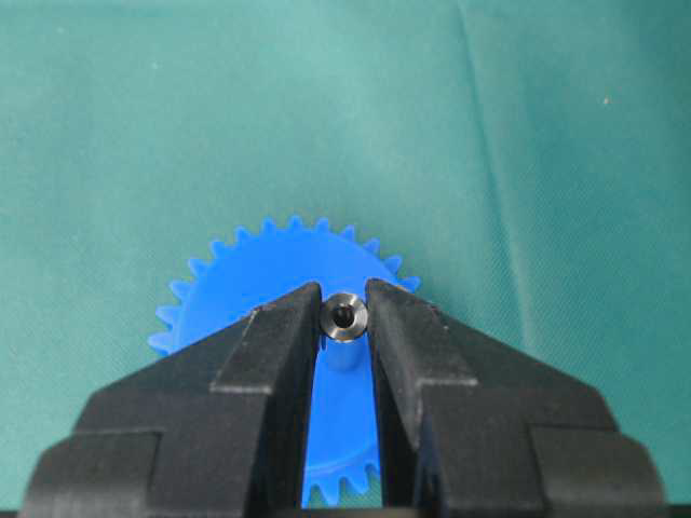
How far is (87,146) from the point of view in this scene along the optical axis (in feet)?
0.846

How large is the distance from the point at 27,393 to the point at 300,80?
0.147m

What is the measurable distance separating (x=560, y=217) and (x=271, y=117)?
113 millimetres

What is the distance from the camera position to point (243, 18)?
275 millimetres

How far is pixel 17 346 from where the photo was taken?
23.1 cm

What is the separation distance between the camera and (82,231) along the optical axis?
247mm

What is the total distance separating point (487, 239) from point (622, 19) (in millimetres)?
112

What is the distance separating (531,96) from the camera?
0.271 metres

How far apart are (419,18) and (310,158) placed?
0.075 metres

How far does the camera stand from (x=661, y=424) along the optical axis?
23.2cm

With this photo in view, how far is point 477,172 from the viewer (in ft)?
0.856

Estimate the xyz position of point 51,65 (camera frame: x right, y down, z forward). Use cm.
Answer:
(-11.0, -7.8, 26.6)

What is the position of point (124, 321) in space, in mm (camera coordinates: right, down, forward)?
(-72, 17, 235)

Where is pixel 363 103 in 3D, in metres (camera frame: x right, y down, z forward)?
(0.008, -0.063, 0.267)

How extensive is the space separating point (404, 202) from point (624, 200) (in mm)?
82

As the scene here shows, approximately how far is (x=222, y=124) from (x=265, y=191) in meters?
0.032

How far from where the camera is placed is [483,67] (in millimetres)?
273

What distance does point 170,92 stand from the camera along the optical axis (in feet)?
0.868
